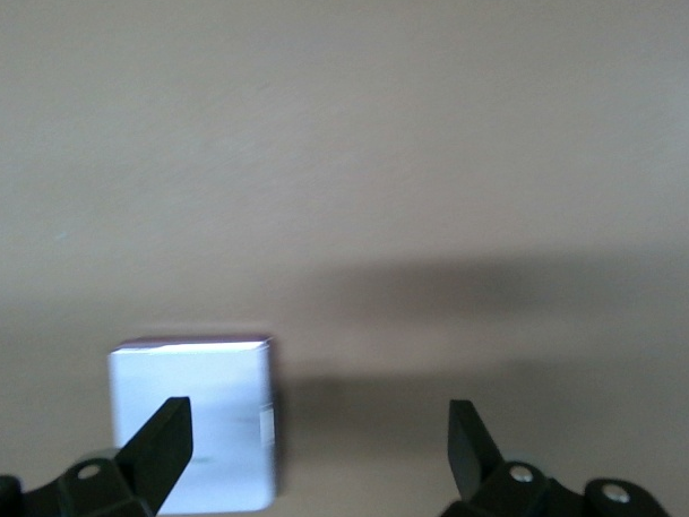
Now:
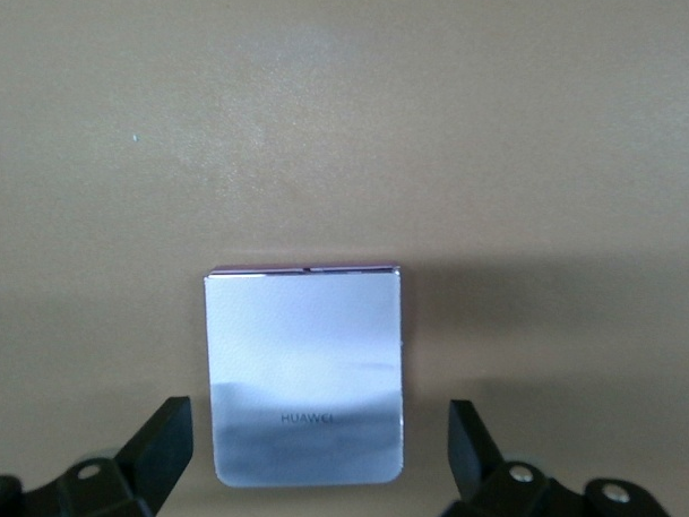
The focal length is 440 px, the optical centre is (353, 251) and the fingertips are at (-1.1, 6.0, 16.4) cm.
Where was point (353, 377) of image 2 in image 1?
[229, 428]
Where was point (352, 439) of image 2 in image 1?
[226, 477]
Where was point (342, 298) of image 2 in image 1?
[221, 365]
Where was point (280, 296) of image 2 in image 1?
[172, 365]
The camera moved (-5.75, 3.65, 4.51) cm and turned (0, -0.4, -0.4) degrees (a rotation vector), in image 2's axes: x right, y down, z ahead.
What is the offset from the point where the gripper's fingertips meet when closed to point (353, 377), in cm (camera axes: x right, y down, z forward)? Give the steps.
Match in image 1: (229, 428)
Lens distortion: small
Without the rotation = (229, 428) rotated by (0, 0.4, 0.4) degrees = (231, 427)
Parallax in x = 231 - 353 = -122 px
Pixels from centre = 231 - 353 = -122 px
Depth = (focal length · move right - pixels from centre · move ahead) / parallax = (440 · (-5.75) - (-122) · 4.51) / (-122) = (-2530 - (-550.22)) / (-122) = -1979.78 / (-122) = 16.2 cm
Right of the camera = (x - centre x) · depth / focal length = (353 - 353) · 16.2 / 440 = 0.0 cm
Down from the camera = (y - centre y) · depth / focal length = (377 - 251) · 16.2 / 440 = 4.6 cm
Offset = (right, down, depth) - fingertips = (0.0, 4.6, 16.2) - (-1.1, 6.0, 16.4) = (1.1, -1.4, -0.2) cm
Would the fingertips close on that exact spot? maybe
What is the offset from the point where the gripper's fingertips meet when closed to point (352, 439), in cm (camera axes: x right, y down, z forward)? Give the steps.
Match in image 1: (226, 477)
Lens distortion: small
Without the rotation = (226, 477) rotated by (0, 0.4, 0.4) degrees = (228, 476)
Parallax in x = 228 - 352 = -124 px
Pixels from centre = 228 - 353 = -125 px
Depth = (focal length · move right - pixels from centre · move ahead) / parallax = (440 · (-5.75) - (-125) · 4.51) / (-124) = (-2530 - (-563.75)) / (-124) = -1966.25 / (-124) = 15.9 cm
Right of the camera = (x - centre x) · depth / focal length = (352 - 353) · 15.9 / 440 = 0.0 cm
Down from the camera = (y - centre y) · depth / focal length = (439 - 251) · 15.9 / 440 = 6.8 cm
Offset = (right, down, depth) - fingertips = (0.0, 6.8, 15.9) - (-1.1, 6.0, 16.4) = (1.1, 0.8, -0.5) cm
Would the fingertips close on that exact spot? yes
